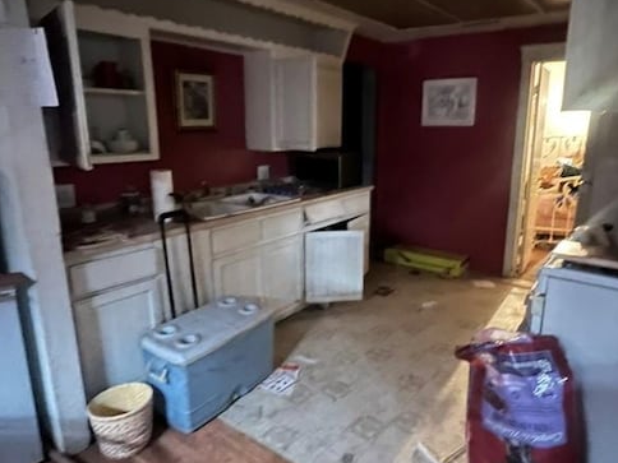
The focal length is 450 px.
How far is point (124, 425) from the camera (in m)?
1.865
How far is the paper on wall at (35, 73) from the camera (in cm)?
152.0
